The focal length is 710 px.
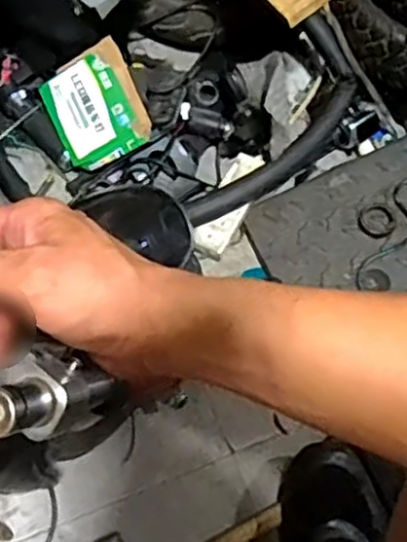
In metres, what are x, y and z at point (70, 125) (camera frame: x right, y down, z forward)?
(-0.164, -0.181, 0.863)

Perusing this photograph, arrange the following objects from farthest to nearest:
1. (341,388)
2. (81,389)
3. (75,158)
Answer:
(75,158) > (81,389) > (341,388)

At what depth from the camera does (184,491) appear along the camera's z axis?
0.78 m

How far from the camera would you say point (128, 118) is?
2.748 ft

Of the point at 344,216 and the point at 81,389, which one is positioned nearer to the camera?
the point at 81,389

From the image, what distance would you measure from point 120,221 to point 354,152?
1.545 ft

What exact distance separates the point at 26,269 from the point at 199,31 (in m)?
0.70

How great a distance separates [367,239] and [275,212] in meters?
0.11

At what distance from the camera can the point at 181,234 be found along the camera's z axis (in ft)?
1.93

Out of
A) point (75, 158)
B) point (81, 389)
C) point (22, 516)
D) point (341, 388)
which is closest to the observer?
point (341, 388)

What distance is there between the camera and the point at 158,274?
0.34m

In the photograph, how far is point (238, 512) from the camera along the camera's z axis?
2.578ft

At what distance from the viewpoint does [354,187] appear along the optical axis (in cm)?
88.1

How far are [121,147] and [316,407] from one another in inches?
22.52

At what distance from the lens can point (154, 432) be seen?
782 mm

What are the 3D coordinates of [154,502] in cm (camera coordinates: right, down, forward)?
(-5.3, 24.1, 76.5)

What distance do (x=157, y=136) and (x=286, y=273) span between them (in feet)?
0.74

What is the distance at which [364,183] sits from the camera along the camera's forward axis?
0.88 m

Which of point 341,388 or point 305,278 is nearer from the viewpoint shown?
point 341,388

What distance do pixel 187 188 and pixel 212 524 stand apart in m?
0.39

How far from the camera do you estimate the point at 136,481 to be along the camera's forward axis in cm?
76.4

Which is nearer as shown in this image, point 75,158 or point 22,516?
point 22,516

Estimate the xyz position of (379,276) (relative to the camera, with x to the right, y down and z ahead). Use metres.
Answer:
(0.204, 0.005, 0.862)
